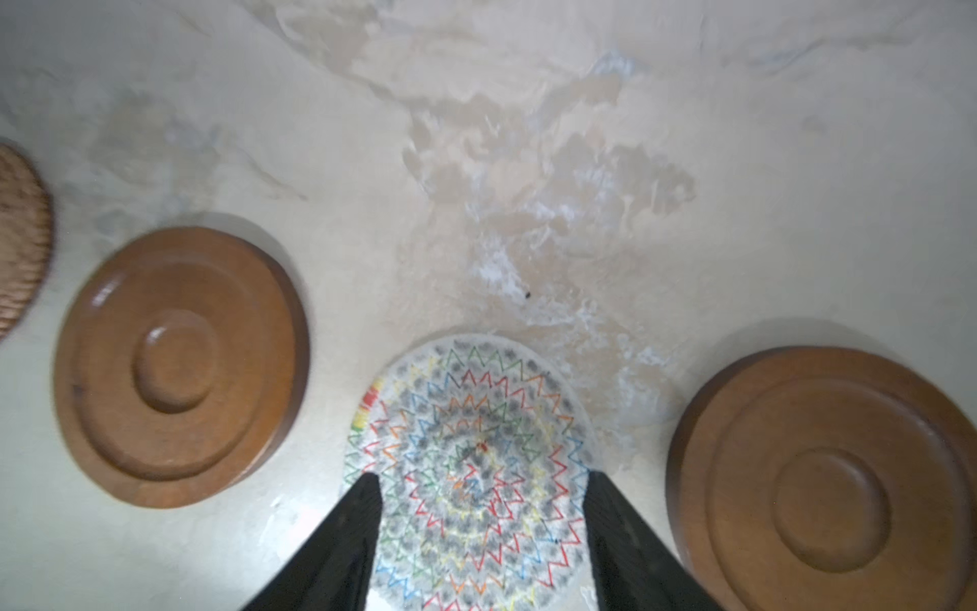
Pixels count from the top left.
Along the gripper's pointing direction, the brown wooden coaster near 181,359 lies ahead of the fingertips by 6.1 cm.
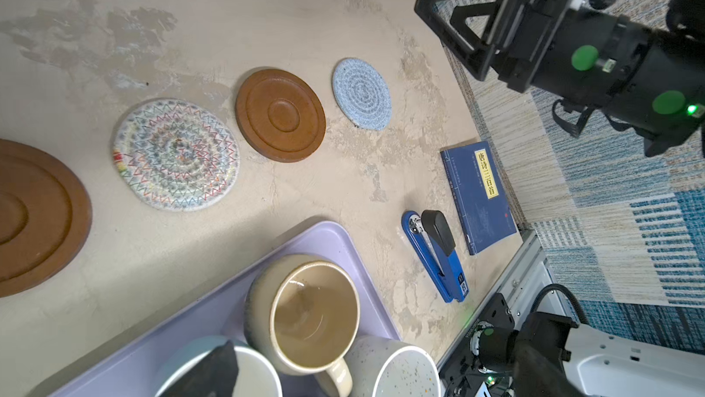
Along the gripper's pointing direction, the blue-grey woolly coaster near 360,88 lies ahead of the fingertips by 39.7 cm.
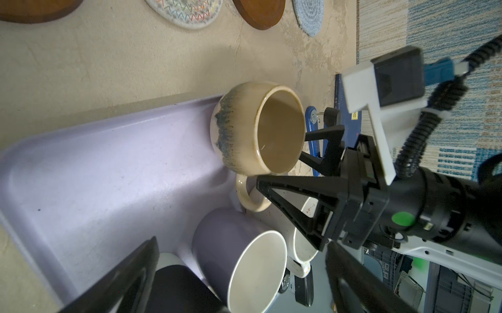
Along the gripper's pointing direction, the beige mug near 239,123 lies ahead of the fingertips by 8.8 cm.
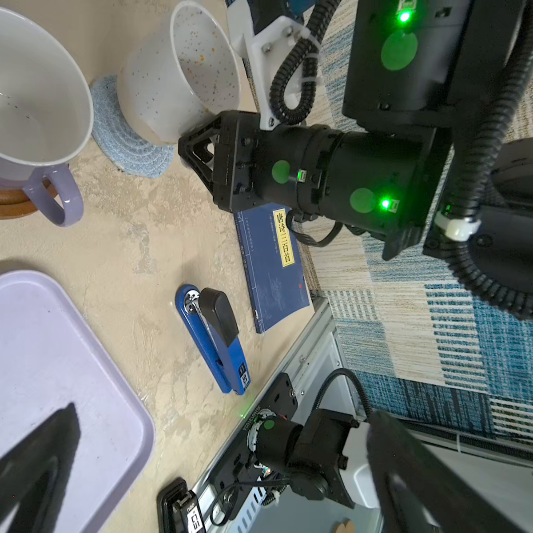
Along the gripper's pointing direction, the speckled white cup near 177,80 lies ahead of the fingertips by 21.2 cm.
